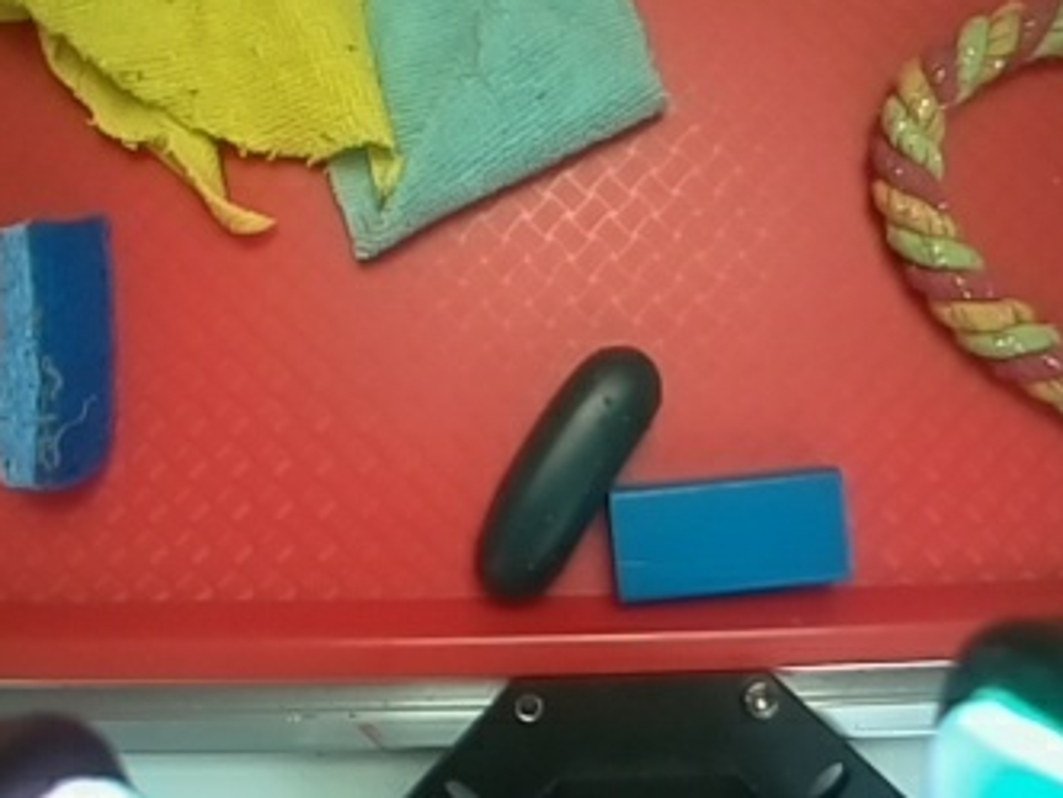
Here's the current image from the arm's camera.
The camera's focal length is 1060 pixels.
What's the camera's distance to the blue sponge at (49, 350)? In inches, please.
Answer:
10.3 inches
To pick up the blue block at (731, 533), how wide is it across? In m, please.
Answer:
0.029 metres
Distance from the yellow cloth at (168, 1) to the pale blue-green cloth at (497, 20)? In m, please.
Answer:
0.084 metres
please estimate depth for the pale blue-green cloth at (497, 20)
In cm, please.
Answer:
27.6 centimetres
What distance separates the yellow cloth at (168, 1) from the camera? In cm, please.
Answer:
26.3 centimetres
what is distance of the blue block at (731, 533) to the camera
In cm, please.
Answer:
26.3 centimetres
